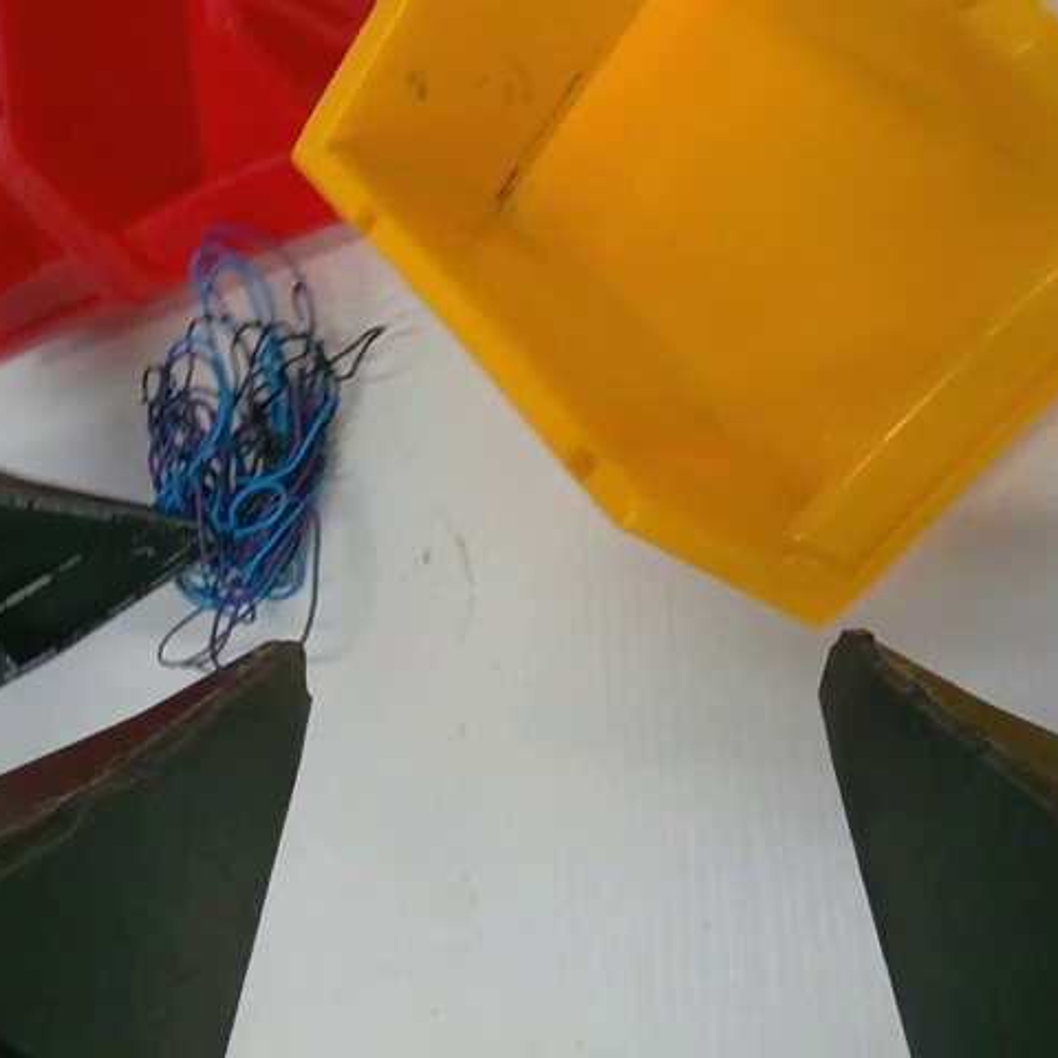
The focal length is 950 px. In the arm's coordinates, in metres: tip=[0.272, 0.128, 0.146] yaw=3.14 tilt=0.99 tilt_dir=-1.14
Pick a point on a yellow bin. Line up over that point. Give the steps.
Yellow bin: pixel (781, 230)
Spot straight below the gripper: (771, 606)
Error right in the picture ≈ -0.012 m
Error up in the picture ≈ 0.100 m
Picture right, in the arm's axes = (cos(yaw), sin(yaw)) = (cos(3.14), sin(3.14)) = (-1.000, 0.002)
Picture up, in the arm's axes = (-sin(yaw), cos(yaw)) = (-0.002, -1.000)
Move = error right * picture right + error up * picture up = -0.012 * (-1.000, 0.002) + 0.100 * (-0.002, -1.000) = (0.012, -0.100) m
New position = tip + move = (0.272, 0.128) + (0.012, -0.100) = (0.284, 0.028) m
Distance to move = sqrt(0.012^2 + (-0.100)^2) = 0.101 m
Lined up already (within 0.02 m)? 0.101 >= 0.02, so no
